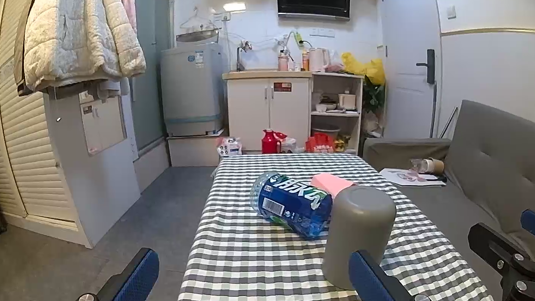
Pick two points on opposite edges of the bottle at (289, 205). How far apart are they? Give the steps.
Physical size ≈ 6.7 cm
Edge pixels: (280, 224), (301, 181)
Apparent size = sqrt((301 - 280)^2 + (224 - 181)^2) = 48 px
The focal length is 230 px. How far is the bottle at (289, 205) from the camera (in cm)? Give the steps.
Distance from the camera = focal length * physical size / apparent size = 230 * 6.7 / 48 = 32.1 cm
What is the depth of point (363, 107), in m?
1.988
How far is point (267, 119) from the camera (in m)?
1.939
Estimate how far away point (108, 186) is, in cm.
118.3
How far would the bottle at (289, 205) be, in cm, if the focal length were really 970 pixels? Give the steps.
Distance from the camera = focal length * physical size / apparent size = 970 * 6.7 / 48 = 135.4 cm
